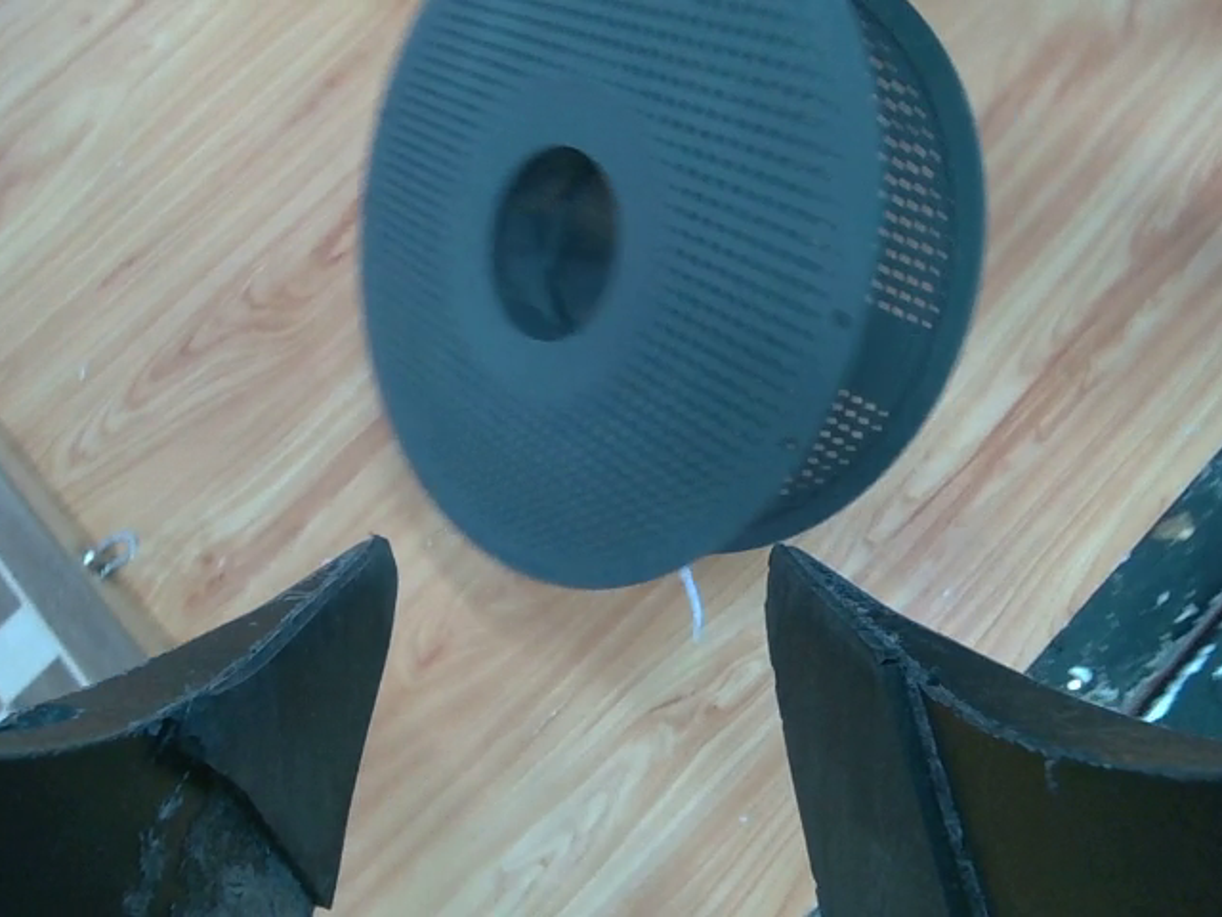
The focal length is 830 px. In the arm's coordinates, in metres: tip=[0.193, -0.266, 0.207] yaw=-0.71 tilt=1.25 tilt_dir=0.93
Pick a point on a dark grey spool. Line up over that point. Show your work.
Dark grey spool: at (674, 218)
Going straight down, the gripper lands at: (665, 675)
Gap right in the picture ≈ 0.018 m
Gap up in the picture ≈ 0.094 m
Picture right, in the arm's axes = (cos(yaw), sin(yaw)) = (cos(-0.71), sin(-0.71)) = (0.758, -0.652)
Picture up, in the arm's axes = (-sin(yaw), cos(yaw)) = (0.652, 0.758)
Move = gap right * picture right + gap up * picture up = 0.018 * (0.758, -0.652) + 0.094 * (0.652, 0.758) = (0.075, 0.060) m
New position = tip + move = (0.193, -0.266) + (0.075, 0.060) = (0.268, -0.206) m
Length of the move = sqrt(0.075^2 + 0.060^2) = 0.096 m
Lined up already (within 0.02 m)? 0.096 >= 0.02, so no
